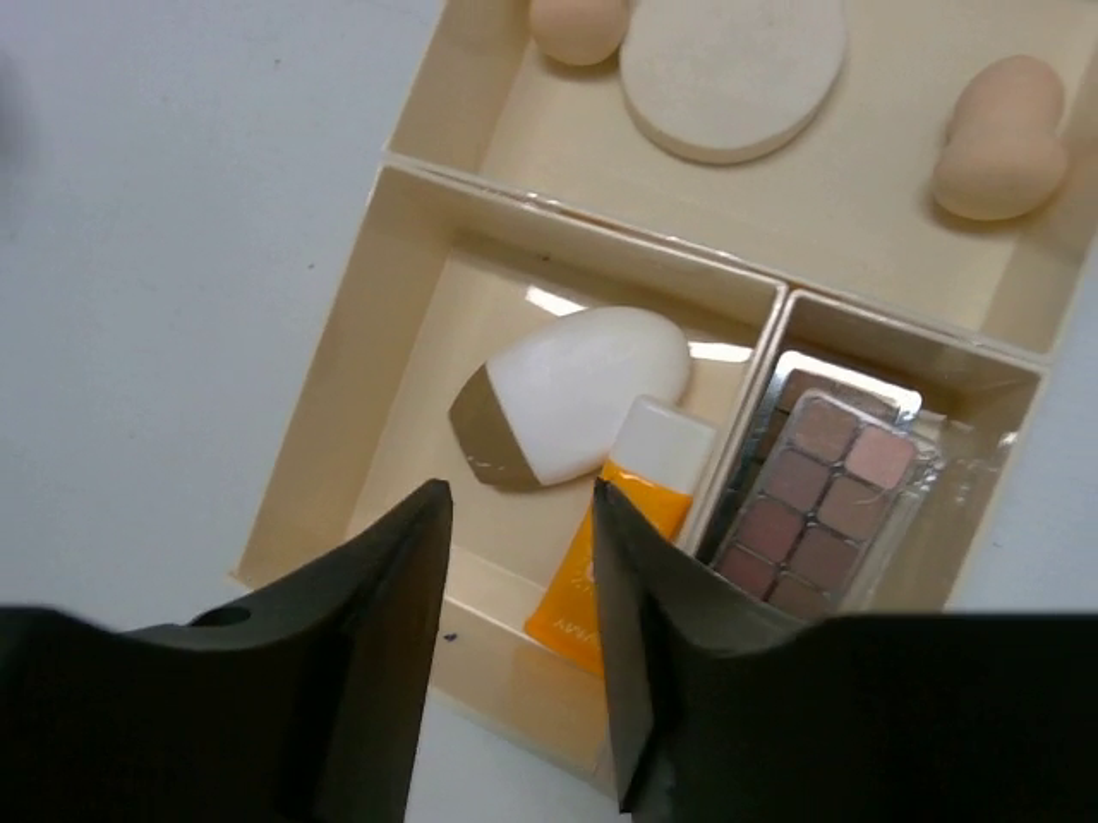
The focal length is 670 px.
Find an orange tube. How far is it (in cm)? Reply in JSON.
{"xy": [575, 599], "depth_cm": 26.4}
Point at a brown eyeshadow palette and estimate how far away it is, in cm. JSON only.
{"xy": [824, 498], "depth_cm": 24.4}
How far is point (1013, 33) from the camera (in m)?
0.252
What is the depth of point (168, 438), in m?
0.344
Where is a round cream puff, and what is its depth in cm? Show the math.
Position in the image: (728, 67)
Endpoints: (623, 82), (832, 82)
Size in pixels = 832 − 623 = 209 px
Actual size ≈ 8.2 cm
Depth = focal length × actual size ÷ size in pixels = 670 × 8.2 ÷ 209 = 26.3 cm
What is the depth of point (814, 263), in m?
0.266
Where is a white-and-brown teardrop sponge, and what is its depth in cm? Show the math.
Position in the image: (568, 412)
Endpoints: (465, 457), (683, 335)
Size in pixels = √((683 − 465)² + (457 − 335)²) = 250 px
Actual size ≈ 10.1 cm
Depth = focal length × actual size ÷ size in pixels = 670 × 10.1 ÷ 250 = 27.1 cm
